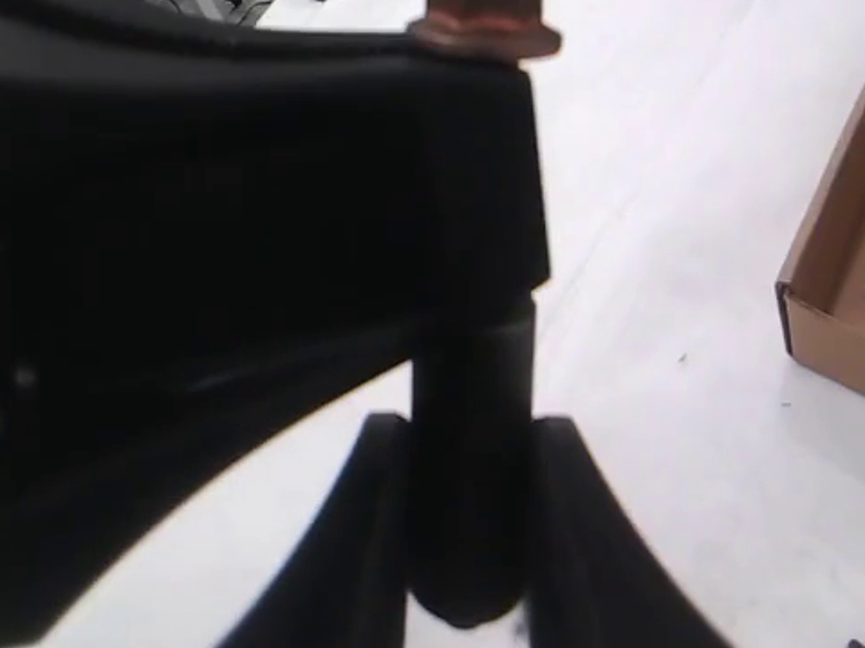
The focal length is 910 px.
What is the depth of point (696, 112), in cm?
47.0
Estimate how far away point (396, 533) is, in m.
0.098
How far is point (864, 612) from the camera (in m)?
0.300
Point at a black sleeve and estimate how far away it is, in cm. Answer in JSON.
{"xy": [475, 482], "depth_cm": 11.2}
